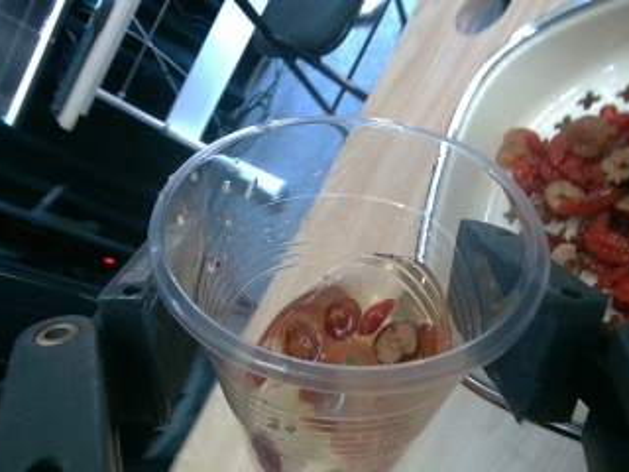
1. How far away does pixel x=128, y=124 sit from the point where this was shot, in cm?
189.2 cm
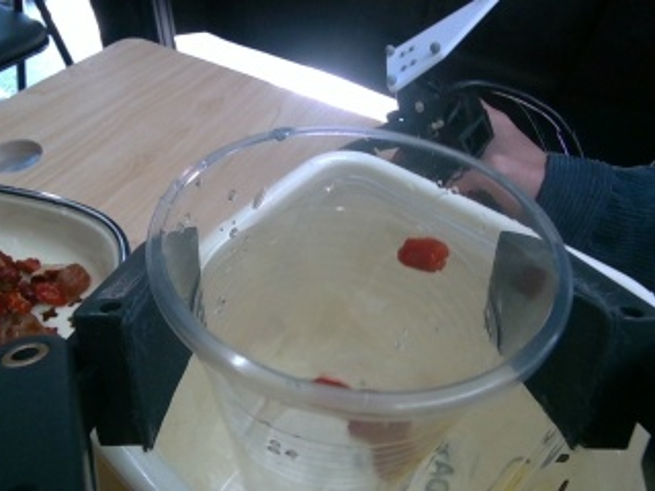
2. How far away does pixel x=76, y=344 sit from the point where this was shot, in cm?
6.9 cm
